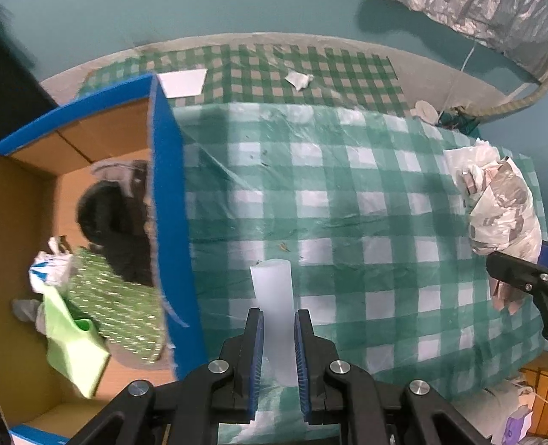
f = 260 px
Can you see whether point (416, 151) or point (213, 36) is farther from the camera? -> That's point (213, 36).
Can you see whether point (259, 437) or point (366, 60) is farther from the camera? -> That's point (366, 60).
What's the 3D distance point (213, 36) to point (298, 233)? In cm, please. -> Around 81.5 cm.
